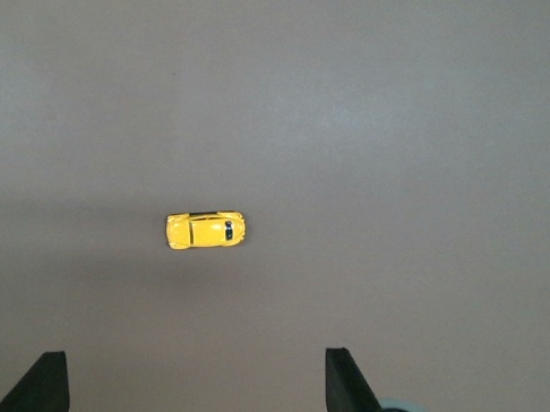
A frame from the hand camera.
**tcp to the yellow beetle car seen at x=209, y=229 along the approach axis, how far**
40.4 cm.

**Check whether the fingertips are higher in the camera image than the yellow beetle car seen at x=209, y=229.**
No.

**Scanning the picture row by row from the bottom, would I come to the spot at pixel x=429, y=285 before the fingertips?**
No.

